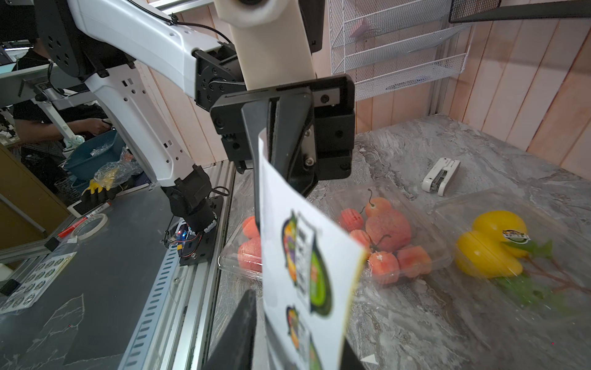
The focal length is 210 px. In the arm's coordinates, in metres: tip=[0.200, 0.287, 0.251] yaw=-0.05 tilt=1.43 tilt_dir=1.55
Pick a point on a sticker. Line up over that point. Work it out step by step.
Sticker: at (516, 236)
Spot straight below the gripper: (284, 300)
Offset right in the image ≈ 0.267 m
Offset up in the image ≈ 0.133 m
Image right, in the arm's axes = (cos(yaw), sin(yaw)) = (cos(-0.05), sin(-0.05)) = (0.999, -0.050)
Image up, in the arm's axes = (-sin(yaw), cos(yaw)) = (0.050, 0.999)
Move = offset right × image right + offset up × image up = 0.267 × (0.999, -0.050) + 0.133 × (0.050, 0.999) = (0.273, 0.120) m
Goal = tip + move = (0.200, 0.287) + (0.273, 0.120) = (0.473, 0.407) m
Length of the move = √(0.273² + 0.120²) = 0.298 m
Lined up to begin with (within 0.02 m)? 0.298 ≥ 0.02, so no
